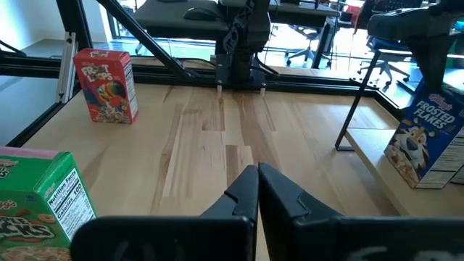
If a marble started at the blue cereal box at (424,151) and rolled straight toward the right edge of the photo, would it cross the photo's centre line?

No.

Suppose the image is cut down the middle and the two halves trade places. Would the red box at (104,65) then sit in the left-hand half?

No.

